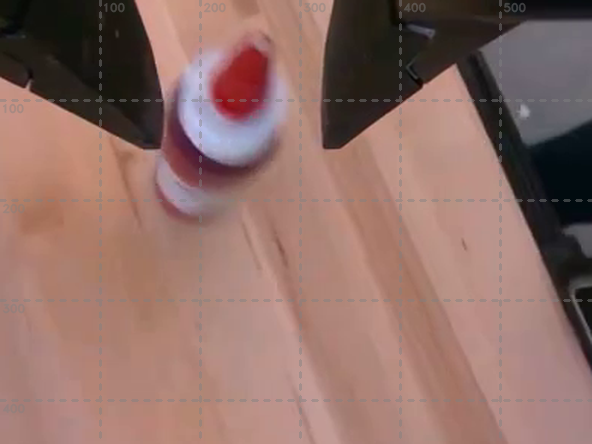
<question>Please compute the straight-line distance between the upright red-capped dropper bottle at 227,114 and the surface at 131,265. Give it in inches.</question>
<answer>4.1 in.</answer>
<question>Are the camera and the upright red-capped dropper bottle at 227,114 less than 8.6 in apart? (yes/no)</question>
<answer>Yes.</answer>
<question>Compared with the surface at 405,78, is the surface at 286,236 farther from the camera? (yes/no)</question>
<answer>Yes.</answer>
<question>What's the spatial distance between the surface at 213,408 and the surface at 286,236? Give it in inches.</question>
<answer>3.1 in.</answer>
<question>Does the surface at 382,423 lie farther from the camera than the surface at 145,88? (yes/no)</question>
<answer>Yes.</answer>
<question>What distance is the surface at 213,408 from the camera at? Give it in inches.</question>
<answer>8.0 in.</answer>
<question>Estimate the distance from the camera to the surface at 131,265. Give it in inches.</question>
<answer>8.0 in.</answer>
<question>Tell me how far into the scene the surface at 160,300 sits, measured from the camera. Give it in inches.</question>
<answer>8.0 in.</answer>
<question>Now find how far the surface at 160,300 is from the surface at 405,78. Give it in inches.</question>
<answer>6.3 in.</answer>
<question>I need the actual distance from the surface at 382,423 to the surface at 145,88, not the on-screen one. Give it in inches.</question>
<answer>7.3 in.</answer>
